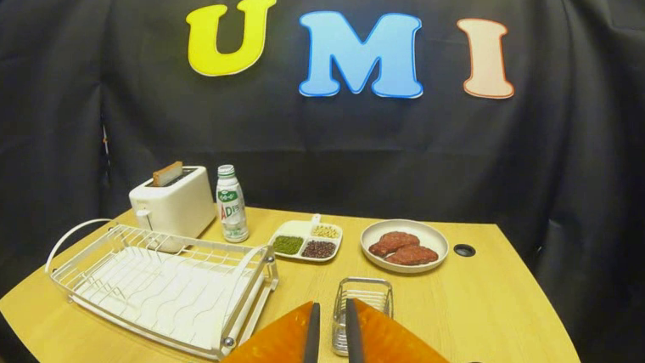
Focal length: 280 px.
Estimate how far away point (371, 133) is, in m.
0.765
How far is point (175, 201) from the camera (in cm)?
52.8
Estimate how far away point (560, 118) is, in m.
0.634
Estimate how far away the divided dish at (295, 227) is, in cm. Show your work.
Real size ~ 16.3 cm
Opposite edges: (273, 234), (341, 241)
Size in the image = sqrt((341 - 273)**2 + (241 - 234)**2) = 68 px
Depth = focal length * real size / size in the image = 280 * 16.3 / 68 = 67.1 cm
